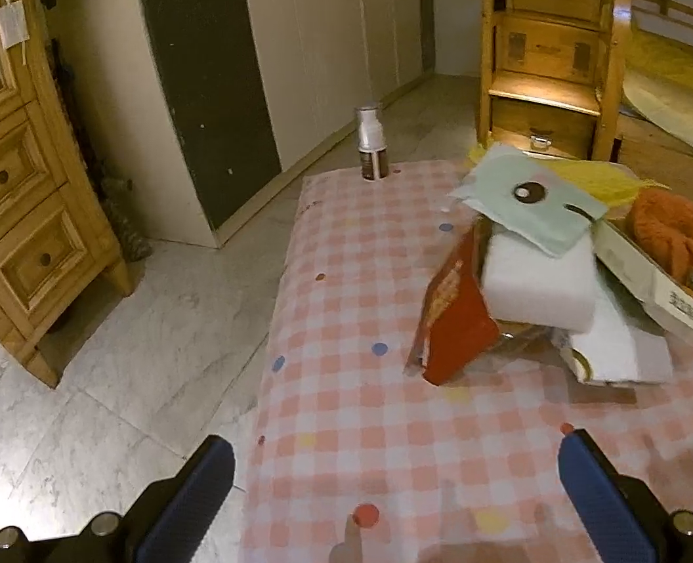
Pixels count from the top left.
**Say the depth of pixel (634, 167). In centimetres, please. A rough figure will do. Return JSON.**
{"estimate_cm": 111}

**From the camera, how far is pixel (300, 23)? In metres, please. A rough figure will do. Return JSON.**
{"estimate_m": 1.22}

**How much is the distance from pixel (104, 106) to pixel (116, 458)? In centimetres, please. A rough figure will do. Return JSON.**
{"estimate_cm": 96}

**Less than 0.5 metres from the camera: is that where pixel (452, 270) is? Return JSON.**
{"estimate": true}

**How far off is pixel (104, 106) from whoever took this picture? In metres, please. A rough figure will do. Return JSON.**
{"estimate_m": 0.97}

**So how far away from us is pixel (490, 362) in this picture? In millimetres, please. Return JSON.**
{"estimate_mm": 260}

